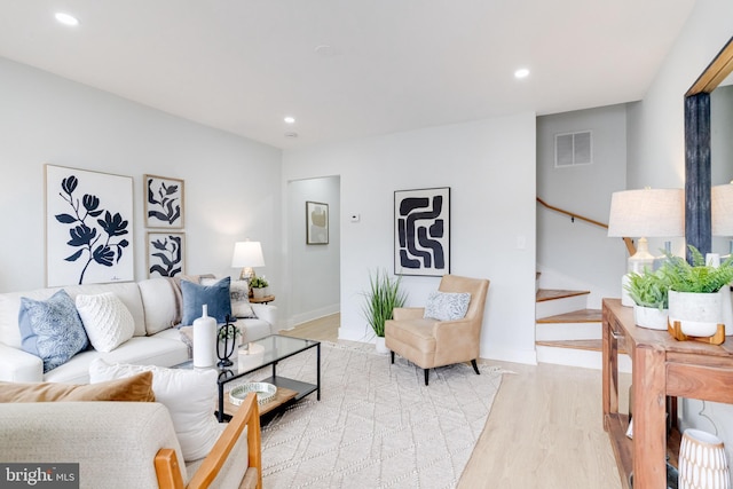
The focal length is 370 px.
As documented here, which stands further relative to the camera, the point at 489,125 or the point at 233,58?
the point at 489,125

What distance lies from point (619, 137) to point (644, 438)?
378 centimetres

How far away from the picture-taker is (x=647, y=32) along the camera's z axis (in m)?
2.28

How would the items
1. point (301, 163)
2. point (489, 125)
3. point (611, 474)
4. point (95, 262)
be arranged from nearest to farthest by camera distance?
point (611, 474), point (95, 262), point (489, 125), point (301, 163)

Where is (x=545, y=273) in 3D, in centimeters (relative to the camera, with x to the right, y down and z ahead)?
(221, 35, 457)

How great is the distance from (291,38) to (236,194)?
2.52 metres

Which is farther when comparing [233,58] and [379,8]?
[233,58]

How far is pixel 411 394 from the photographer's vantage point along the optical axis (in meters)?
2.96

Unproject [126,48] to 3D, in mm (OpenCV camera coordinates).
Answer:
(-1601, -1307, 2473)

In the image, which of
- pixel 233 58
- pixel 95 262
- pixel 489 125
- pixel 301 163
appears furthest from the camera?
pixel 301 163

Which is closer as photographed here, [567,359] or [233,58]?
[233,58]

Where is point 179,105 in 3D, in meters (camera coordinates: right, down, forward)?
(-1.78, -1.32, 3.52)

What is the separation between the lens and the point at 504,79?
295 centimetres

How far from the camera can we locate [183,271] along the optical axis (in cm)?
388

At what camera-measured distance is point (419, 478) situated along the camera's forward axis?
1.91 m

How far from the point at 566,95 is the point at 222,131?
3599 millimetres

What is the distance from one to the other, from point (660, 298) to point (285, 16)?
7.75ft

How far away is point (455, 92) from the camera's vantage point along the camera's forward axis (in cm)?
321

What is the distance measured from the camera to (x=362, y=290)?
15.2ft

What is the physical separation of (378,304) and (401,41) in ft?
8.55

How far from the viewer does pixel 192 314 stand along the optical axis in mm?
3271

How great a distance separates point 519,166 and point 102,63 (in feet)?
12.0

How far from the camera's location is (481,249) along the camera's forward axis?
3951 millimetres
